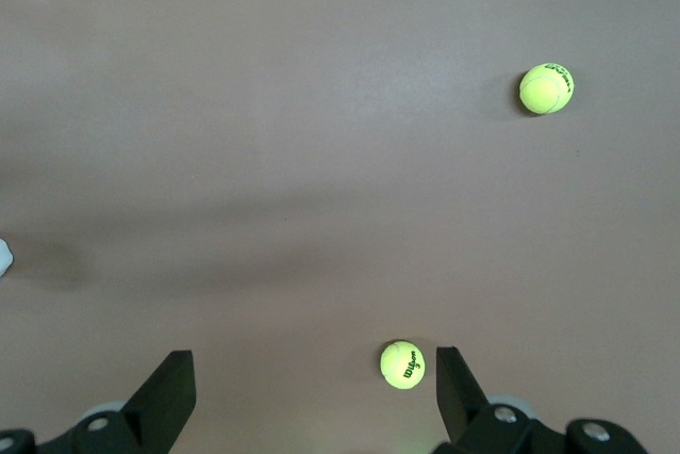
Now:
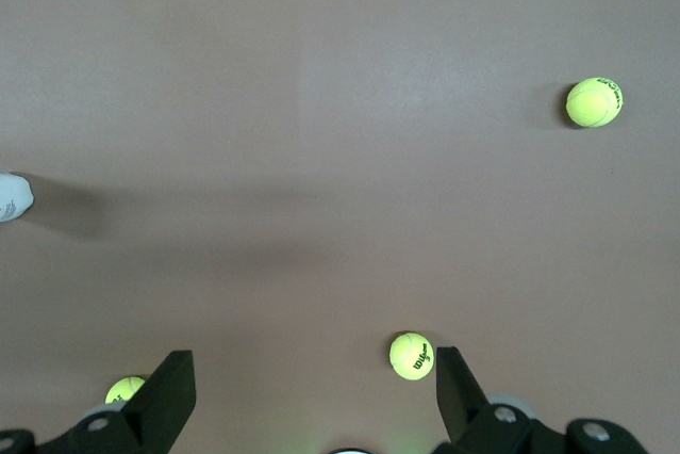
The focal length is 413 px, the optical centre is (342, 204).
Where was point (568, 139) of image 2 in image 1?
[527, 127]
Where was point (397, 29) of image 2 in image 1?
[341, 43]
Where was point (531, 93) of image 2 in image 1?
[484, 87]
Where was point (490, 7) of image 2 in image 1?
[429, 9]
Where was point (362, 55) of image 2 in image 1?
[310, 74]
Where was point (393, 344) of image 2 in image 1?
[382, 355]
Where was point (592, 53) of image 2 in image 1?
[538, 40]
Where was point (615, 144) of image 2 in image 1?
[576, 126]
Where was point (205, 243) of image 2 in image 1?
[184, 278]
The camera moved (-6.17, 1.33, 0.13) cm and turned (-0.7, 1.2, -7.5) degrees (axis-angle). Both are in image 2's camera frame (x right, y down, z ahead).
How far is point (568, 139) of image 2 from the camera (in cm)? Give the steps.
Match in image 1: (527, 127)
Lens distortion: small
With the camera's turn undone = (527, 127) rotated by (0.7, -1.2, 7.5) degrees = (526, 147)
Shift in x = 526 - 568 = -42 px
Pixels from centre = 526 - 342 = 184 px
Depth = (focal length × move right - pixels from centre × move ahead) / shift = (413 × (-6.17) - 184 × 0.13) / (-42) = (-2548.21 - 23.92) / (-42) = -2572.13 / (-42) = 61.2 cm
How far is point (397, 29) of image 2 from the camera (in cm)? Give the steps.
Match in image 1: (341, 43)
Lens distortion: small
With the camera's turn undone = (341, 43) rotated by (0.7, -1.2, 7.5) degrees = (354, 38)
Shift in x = 354 - 397 = -43 px
Pixels from centre = 354 - 342 = 12 px
Depth = (focal length × move right - pixels from centre × move ahead) / shift = (413 × (-6.17) - 12 × 0.13) / (-43) = (-2548.21 - 1.56) / (-43) = -2549.77 / (-43) = 59.3 cm
